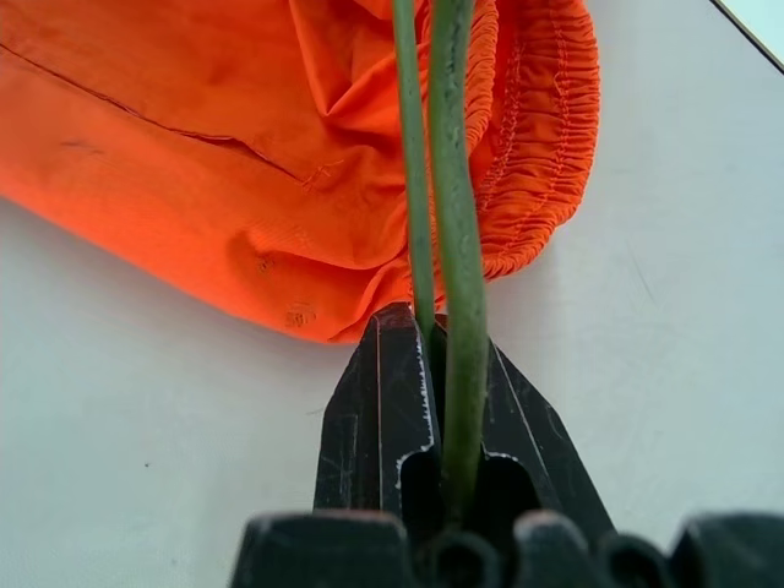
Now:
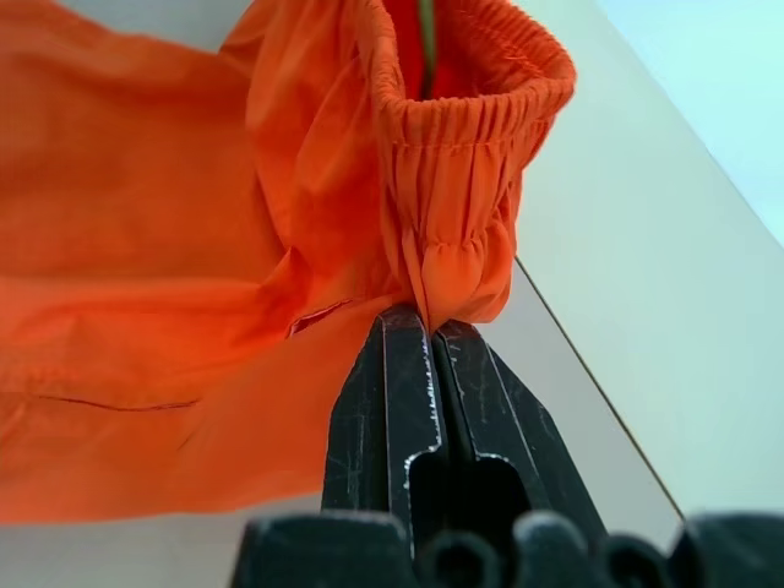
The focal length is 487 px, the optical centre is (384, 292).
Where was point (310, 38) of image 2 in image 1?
out of view
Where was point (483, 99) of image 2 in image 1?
moved
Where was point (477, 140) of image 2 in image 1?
moved
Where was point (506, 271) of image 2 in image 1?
moved
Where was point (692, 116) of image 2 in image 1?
out of view
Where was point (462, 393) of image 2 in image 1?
on the gripper
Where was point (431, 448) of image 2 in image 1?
on the gripper
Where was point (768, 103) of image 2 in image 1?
out of view
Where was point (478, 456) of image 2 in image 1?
on the gripper
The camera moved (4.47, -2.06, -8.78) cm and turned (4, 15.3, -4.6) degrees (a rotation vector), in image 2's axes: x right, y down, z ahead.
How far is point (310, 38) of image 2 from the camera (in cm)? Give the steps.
Match in image 1: out of view, so can't triangulate
Depth ≈ 14.9 cm
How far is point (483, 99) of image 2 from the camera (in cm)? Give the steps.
Match in image 1: it moved, so can't triangulate
Depth ≈ 7.0 cm
